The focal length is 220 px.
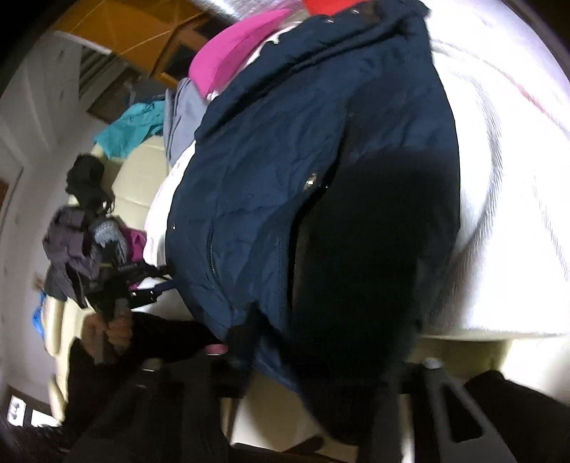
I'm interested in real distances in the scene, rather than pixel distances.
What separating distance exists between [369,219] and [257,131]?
16.2 cm

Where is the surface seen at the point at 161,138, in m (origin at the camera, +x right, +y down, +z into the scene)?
(-0.523, -0.455, 0.704)

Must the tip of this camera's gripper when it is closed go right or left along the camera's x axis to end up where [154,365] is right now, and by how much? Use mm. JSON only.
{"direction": "left", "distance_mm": 55}

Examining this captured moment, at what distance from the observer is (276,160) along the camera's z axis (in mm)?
161

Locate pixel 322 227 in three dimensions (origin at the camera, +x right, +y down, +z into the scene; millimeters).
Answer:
(18, -12, 118)

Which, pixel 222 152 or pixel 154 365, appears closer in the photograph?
pixel 154 365

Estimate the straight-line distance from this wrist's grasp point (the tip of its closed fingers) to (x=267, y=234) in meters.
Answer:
0.051

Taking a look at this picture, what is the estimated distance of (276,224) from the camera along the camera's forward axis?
0.137 m

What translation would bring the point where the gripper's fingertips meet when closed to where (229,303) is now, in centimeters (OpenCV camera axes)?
(-6.4, 2.2, 9.3)

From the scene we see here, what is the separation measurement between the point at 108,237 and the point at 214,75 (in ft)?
2.088

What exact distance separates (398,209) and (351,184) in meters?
0.029

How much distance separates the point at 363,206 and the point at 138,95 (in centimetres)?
489.2

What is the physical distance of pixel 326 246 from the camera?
4.48 inches

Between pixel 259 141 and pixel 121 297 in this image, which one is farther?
pixel 121 297

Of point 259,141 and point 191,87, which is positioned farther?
point 191,87

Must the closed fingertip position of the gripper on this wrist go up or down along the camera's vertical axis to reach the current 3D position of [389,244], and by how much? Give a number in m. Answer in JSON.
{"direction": "up", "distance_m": 0.039}

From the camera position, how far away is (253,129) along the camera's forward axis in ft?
0.695

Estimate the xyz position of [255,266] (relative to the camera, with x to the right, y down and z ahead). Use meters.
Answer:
(-0.025, 0.012, 0.157)

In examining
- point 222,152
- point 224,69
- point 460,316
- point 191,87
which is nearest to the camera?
point 460,316

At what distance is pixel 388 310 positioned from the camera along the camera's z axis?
0.286 feet

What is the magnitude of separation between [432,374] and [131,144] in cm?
112.1

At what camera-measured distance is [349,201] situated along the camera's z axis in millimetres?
109

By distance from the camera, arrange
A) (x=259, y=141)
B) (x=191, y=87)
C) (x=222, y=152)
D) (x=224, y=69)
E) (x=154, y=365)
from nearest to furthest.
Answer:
(x=154, y=365), (x=259, y=141), (x=222, y=152), (x=224, y=69), (x=191, y=87)

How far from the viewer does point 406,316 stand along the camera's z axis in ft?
0.277

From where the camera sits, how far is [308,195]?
125 mm

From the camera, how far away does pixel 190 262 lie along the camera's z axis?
0.272 m

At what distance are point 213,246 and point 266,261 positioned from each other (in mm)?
101
